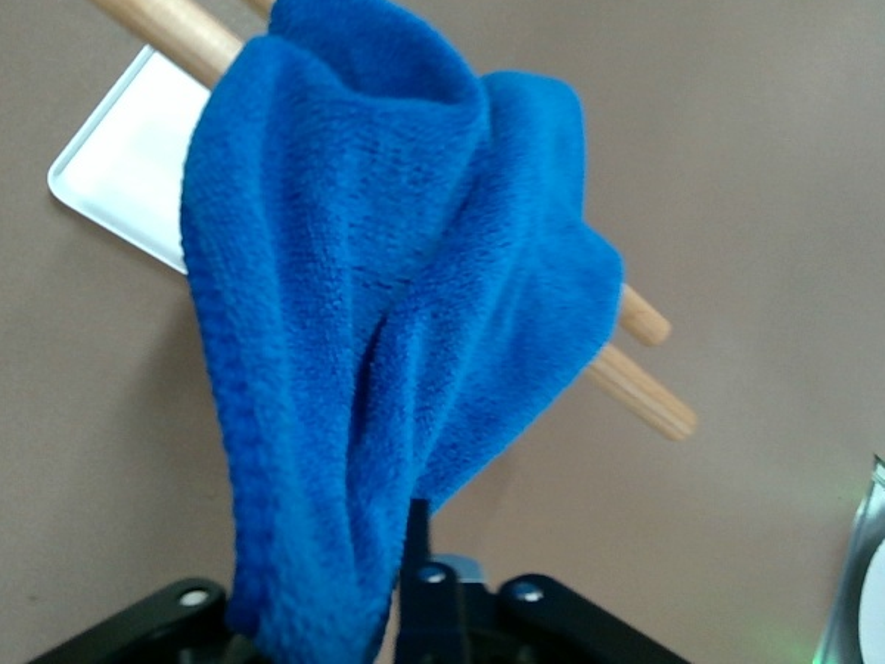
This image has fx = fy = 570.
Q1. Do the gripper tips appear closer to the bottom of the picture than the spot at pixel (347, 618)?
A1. no

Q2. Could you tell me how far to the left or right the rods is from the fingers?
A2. left by 53 millimeters

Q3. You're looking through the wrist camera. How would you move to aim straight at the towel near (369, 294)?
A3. left by 1 millimeter, up by 70 millimeters

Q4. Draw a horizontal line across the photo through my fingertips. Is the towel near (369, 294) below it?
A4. no

